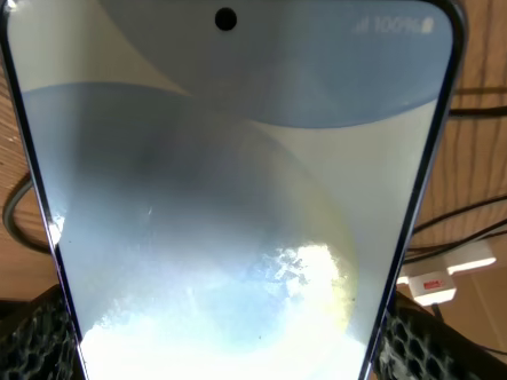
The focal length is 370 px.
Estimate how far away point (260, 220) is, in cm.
7.4
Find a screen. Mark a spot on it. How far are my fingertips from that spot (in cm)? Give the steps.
Where the fingertips would meet: at (228, 306), depth ≈ 9.5 cm
Screen: at (231, 198), depth ≈ 7.2 cm
Forward = object depth − fingertip depth = 7.2 − 9.5 = -2.3 cm
Right of the fingertips ≈ 0.1 cm
Down from the fingertips ≈ -2.9 cm
Total distance = √(forward² + right² + down²) = √((-2.3)² + 0.1² + (-2.9)²) = 3.7 cm
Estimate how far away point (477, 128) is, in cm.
18.7
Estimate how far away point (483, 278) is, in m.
0.796
